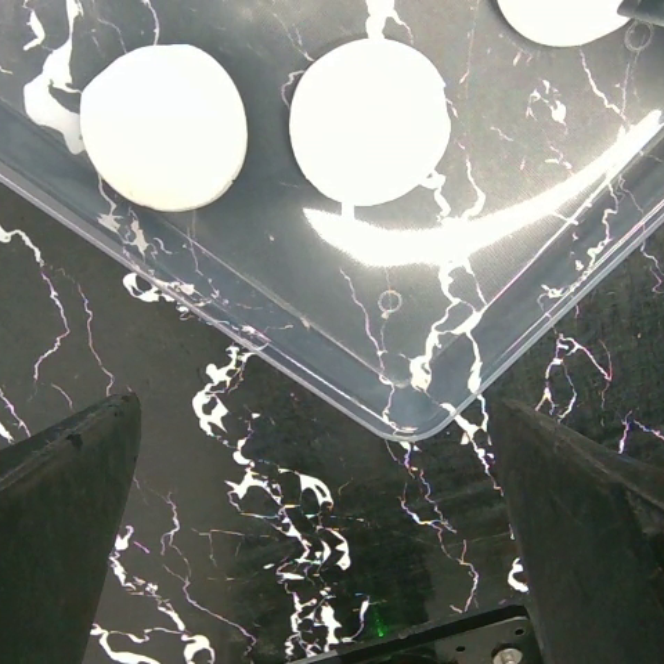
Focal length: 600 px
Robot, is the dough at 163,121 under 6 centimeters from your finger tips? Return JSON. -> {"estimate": false}
